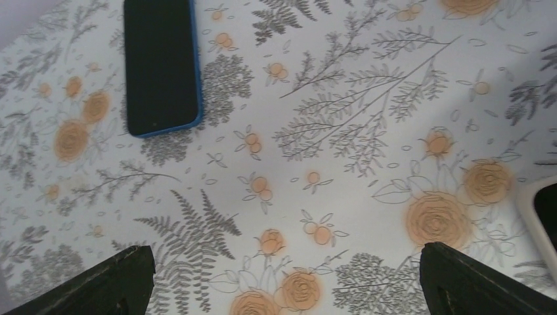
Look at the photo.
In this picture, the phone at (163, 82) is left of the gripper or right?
left

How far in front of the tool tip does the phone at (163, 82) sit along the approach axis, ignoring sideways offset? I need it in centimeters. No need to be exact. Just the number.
18

